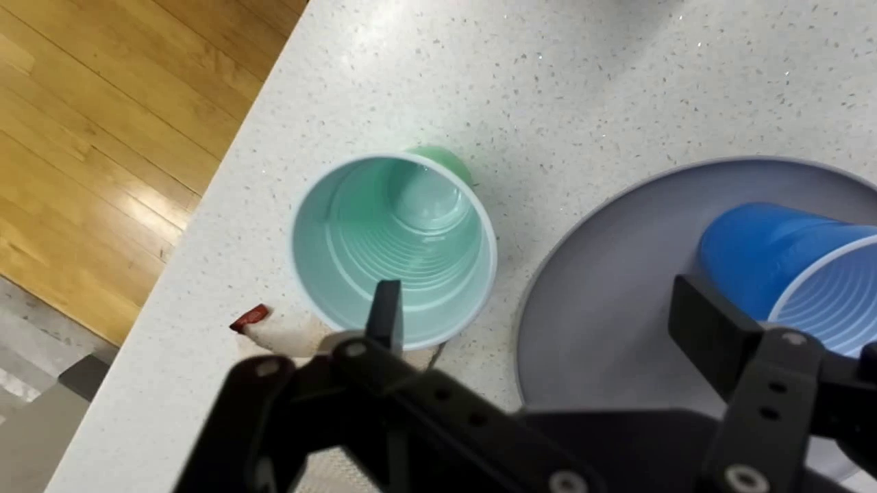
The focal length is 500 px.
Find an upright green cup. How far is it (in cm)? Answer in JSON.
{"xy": [405, 219], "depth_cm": 33.2}
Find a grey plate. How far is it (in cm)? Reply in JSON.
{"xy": [603, 328], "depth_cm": 34.2}
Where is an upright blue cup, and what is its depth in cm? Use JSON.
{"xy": [761, 259], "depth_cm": 23.2}
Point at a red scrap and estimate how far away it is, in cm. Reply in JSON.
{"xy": [249, 318], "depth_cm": 36.2}
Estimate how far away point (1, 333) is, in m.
1.53
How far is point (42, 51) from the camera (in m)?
1.21
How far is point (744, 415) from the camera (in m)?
0.08
